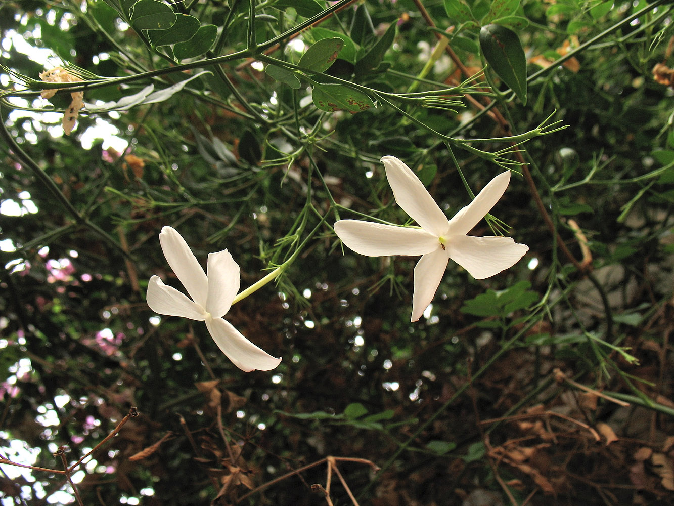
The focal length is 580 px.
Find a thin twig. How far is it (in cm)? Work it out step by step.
Pixel: (107, 437)
Edge pixels: (68, 471), (137, 410)
Size in pixels = √((137 − 68)² + (471 − 410)²) = 92 px
Actual size ≈ 1.9 cm
Depth = focal length × actual size ÷ size in pixels = 580 × 1.9 ÷ 92 = 12.0 cm
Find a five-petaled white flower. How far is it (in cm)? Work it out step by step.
Pixel: (434, 234)
Edge pixels: (338, 220), (527, 248)
Size in pixels = √((527 − 338)² + (248 − 220)²) = 191 px
Actual size ≈ 4.0 cm
Depth = focal length × actual size ÷ size in pixels = 580 × 4.0 ÷ 191 = 12.1 cm
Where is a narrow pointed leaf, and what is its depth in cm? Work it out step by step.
Pixel: (505, 57)
Edge pixels: (489, 24), (526, 103)
Size in pixels = √((526 − 489)² + (103 − 24)²) = 87 px
Actual size ≈ 1.9 cm
Depth = focal length × actual size ÷ size in pixels = 580 × 1.9 ÷ 87 = 12.7 cm
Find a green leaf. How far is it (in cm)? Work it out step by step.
Pixel: (142, 97)
Edge pixels: (88, 111), (210, 73)
Size in pixels = √((210 − 88)² + (111 − 73)²) = 128 px
Actual size ≈ 2.9 cm
Depth = focal length × actual size ÷ size in pixels = 580 × 2.9 ÷ 128 = 13.1 cm
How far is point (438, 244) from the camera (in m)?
0.127
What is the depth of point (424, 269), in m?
0.125
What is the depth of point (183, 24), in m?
0.122
